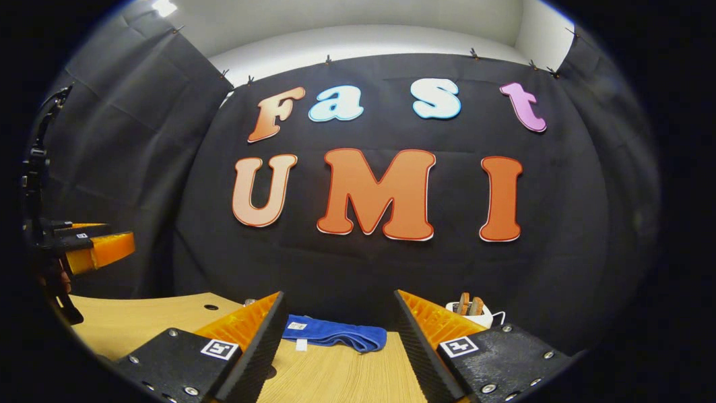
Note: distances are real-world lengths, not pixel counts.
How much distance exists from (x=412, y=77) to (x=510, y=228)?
0.68 m

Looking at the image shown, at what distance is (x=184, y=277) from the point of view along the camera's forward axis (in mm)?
690

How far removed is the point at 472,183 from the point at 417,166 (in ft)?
0.56

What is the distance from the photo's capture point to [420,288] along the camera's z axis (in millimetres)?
529

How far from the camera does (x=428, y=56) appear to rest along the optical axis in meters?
0.69

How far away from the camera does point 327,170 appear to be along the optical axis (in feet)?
2.17

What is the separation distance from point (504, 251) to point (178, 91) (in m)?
1.59

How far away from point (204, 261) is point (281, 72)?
1082 millimetres

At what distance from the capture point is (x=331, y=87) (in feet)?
2.45

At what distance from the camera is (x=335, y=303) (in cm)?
57.4

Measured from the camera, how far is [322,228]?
0.62 meters

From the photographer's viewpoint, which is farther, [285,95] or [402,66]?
[285,95]

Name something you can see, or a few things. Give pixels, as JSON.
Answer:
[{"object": "wooden table", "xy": [348, 383]}]

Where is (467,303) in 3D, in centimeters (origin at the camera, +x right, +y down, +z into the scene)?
(25.7, 26.2, 39.1)

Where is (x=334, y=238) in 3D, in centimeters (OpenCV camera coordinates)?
(-6.7, 12.1, 61.0)

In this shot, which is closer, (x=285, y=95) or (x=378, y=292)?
(x=378, y=292)

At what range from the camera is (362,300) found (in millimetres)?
560

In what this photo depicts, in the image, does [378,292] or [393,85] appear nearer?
[378,292]
